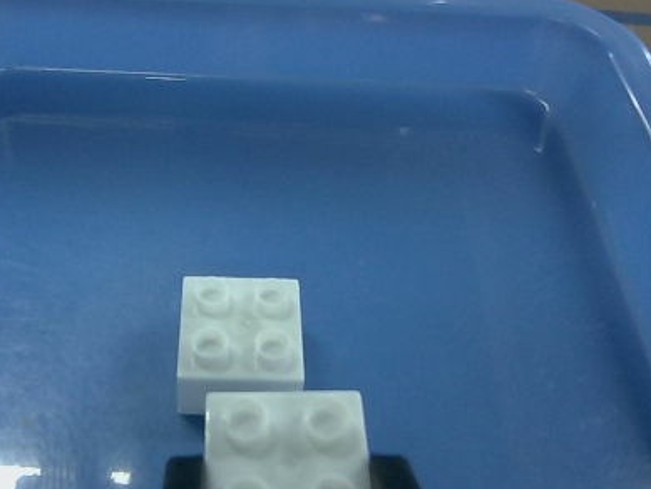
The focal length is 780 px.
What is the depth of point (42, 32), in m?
0.294
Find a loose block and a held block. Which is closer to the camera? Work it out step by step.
Loose block: at (240, 340), depth ≈ 20.0 cm
Held block: at (288, 481), depth ≈ 14.7 cm
Comparison: 14.7 < 20.0
Closer: held block
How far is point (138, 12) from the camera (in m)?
0.289
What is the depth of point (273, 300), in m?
0.206
